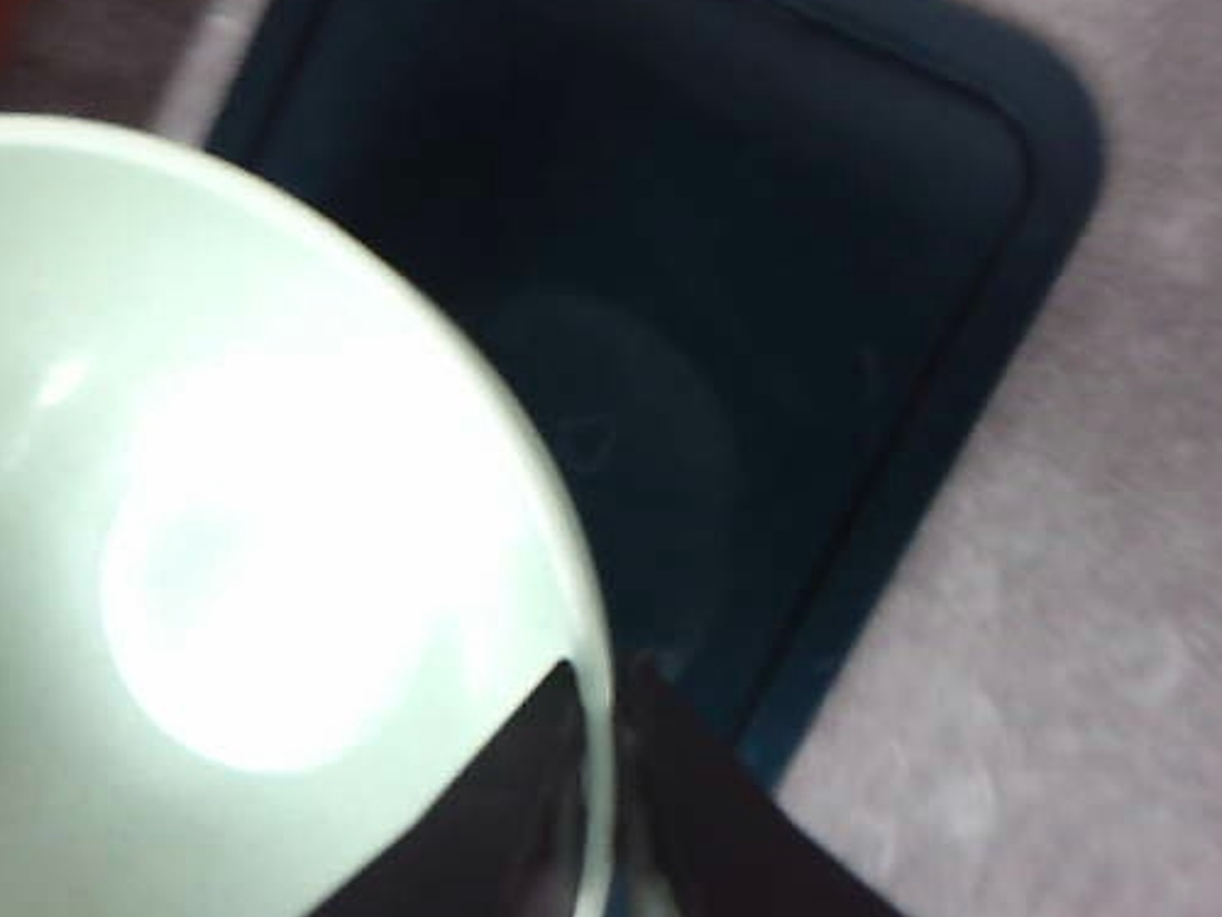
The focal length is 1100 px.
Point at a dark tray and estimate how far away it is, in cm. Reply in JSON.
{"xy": [741, 194], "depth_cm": 20.5}
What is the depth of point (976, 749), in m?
0.20
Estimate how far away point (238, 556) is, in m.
0.17
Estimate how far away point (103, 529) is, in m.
0.17
